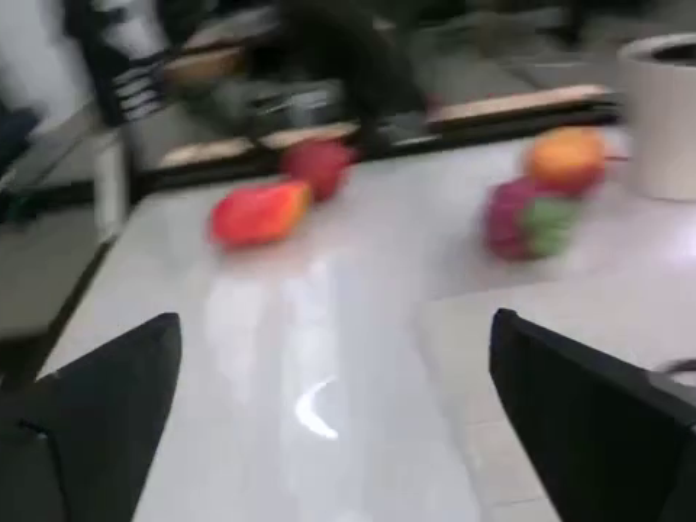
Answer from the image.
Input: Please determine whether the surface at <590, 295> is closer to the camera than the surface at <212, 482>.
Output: No.
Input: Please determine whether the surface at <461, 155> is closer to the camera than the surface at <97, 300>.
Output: No.
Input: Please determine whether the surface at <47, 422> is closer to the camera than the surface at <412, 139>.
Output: Yes.
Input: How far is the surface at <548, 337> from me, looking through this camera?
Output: About 3.8 inches.
